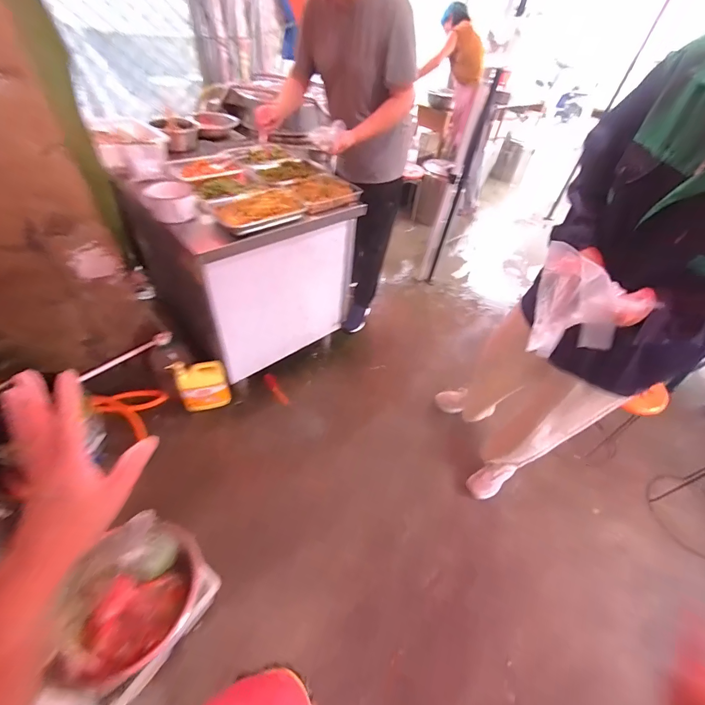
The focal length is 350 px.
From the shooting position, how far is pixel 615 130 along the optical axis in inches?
28.71

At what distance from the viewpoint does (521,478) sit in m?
1.477

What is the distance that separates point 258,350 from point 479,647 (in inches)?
53.42

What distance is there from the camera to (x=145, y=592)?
35.69 inches

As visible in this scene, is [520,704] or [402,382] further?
[402,382]

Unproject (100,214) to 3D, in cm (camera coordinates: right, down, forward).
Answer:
(-92.6, -50.7, 129.1)

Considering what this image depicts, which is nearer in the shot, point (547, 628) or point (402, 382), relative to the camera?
point (547, 628)

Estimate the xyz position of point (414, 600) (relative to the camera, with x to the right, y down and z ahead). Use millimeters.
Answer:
(223, 885, 1256)

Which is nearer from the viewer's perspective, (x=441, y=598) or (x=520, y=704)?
(x=520, y=704)

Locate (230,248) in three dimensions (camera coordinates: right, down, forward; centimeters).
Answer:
(-40.6, -34.8, 116.8)

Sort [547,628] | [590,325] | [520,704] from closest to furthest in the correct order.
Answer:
1. [590,325]
2. [520,704]
3. [547,628]

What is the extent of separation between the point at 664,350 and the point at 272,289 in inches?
49.04

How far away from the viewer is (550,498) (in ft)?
4.679

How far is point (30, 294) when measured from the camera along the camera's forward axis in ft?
4.036

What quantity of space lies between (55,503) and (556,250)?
30.77 inches

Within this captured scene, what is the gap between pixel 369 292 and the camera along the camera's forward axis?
6.864 ft

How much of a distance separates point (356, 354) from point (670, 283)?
1.563m

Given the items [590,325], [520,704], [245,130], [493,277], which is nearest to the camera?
[590,325]

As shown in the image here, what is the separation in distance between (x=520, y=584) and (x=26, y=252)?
206.2 cm

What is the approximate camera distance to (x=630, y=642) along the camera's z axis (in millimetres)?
1088

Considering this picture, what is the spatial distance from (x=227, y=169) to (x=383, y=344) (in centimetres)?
121.6

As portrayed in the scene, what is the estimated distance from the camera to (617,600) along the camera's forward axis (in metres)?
1.185

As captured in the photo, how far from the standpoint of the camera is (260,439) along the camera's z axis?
65.10 inches
